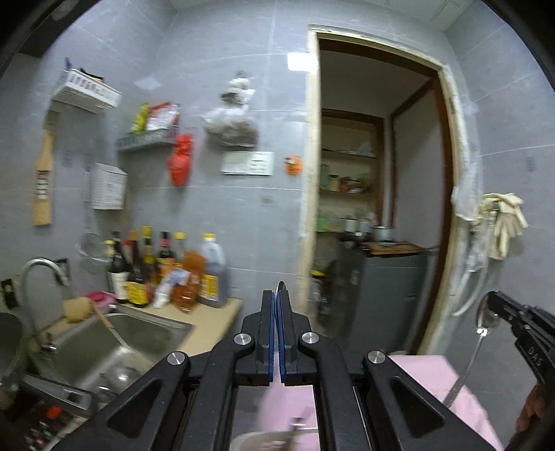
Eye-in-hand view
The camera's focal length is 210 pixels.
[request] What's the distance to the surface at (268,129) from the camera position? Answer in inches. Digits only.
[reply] 26.7
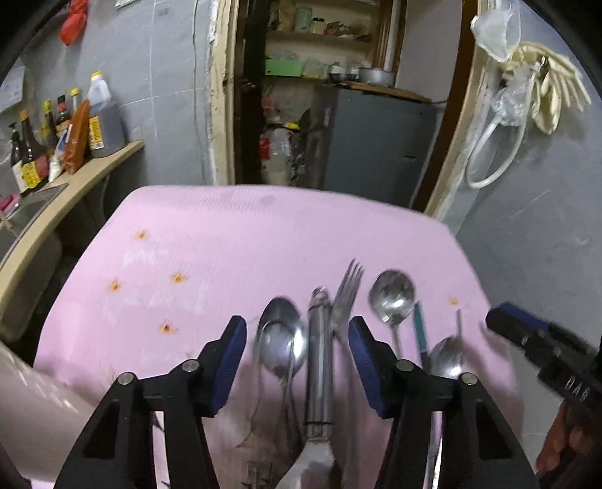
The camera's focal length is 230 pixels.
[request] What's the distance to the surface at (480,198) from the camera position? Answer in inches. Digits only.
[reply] 22.6
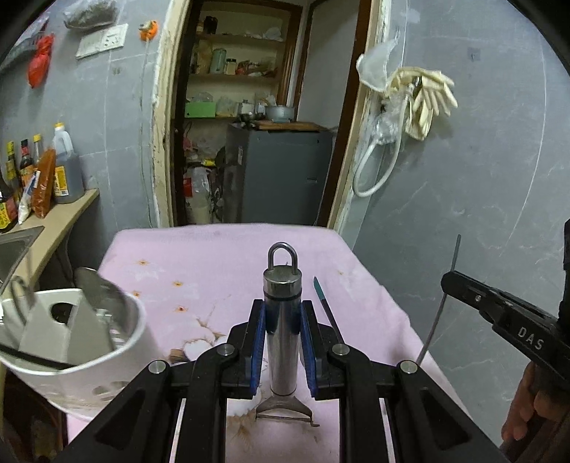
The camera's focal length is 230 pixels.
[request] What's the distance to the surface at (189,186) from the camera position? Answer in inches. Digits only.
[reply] 57.6
